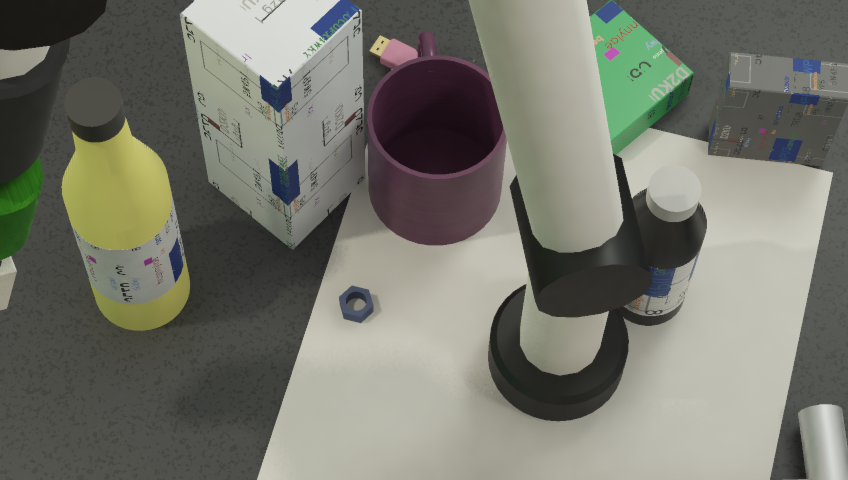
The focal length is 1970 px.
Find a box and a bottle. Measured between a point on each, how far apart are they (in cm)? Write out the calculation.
Box: pixel (279, 105), depth ≈ 108.6 cm
Bottle: pixel (122, 213), depth ≈ 109.3 cm
Difference in the image plane ≈ 10.6 cm
Depth difference = 109.3 - 108.6 = 0.7 cm
Straight-line distance = √(difference in the image plane² + depth difference²) = √(10.6² + 0.7²) = 10.6 cm
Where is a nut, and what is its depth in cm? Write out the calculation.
Location: (354, 294)
Edges: (351, 286), (361, 322)
Size in pixels = √((361 - 351)² + (322 - 286)²) = 37 px
Real size ≈ 2.4 cm
Depth = focal length × real size / size in pixels = 1970 × 2.4 / 37 = 127.8 cm
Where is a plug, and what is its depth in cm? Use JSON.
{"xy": [392, 52], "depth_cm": 130.5}
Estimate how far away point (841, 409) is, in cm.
118.7
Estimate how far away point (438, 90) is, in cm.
124.2
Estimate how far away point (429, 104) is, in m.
1.257
